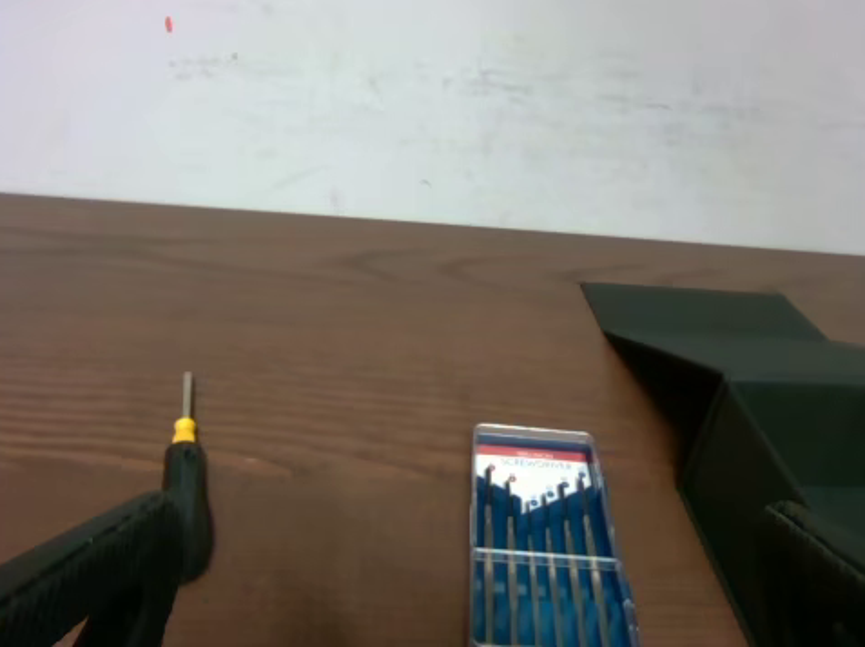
Input: Is the screwdriver at pixel (185, 459) located at a straight-line distance of at most 100 millimeters from the gripper's fingertips?
Output: No.
Input: Which way does the case at pixel (548, 580) have to go in the picture to reach the screwdriver at pixel (185, 459)? Up or down?
Output: Up.
Input: Is 90 millimeters forward too far, in the sense that the gripper's fingertips would go past the case at pixel (548, 580)?
Output: No.
